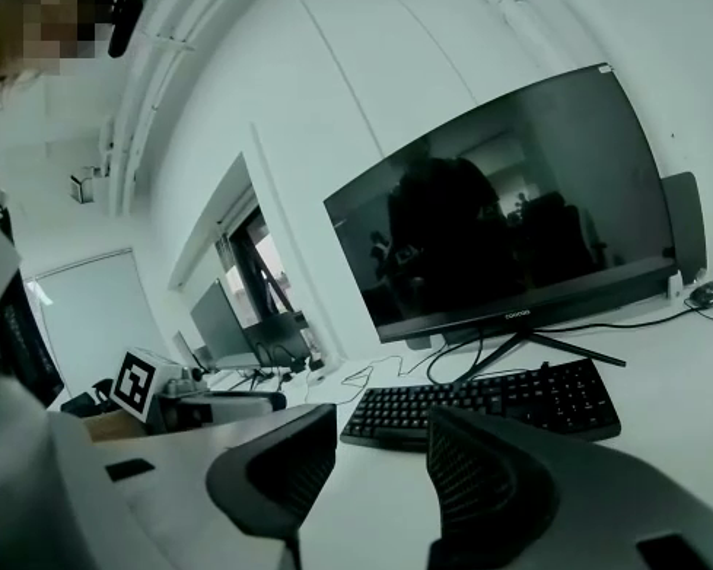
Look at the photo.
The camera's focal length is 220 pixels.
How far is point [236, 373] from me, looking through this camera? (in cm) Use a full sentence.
Point [236, 373] lies at roughly 127.8 centimeters from the camera.
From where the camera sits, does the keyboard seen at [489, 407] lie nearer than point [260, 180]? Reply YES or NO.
YES
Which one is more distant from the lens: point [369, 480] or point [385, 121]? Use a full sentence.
Between point [385, 121] and point [369, 480], the one that lies farther from the camera is point [385, 121].
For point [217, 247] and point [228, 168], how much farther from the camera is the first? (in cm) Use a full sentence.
The depth gap between point [228, 168] and the farther point [217, 247] is 57.0 centimeters.
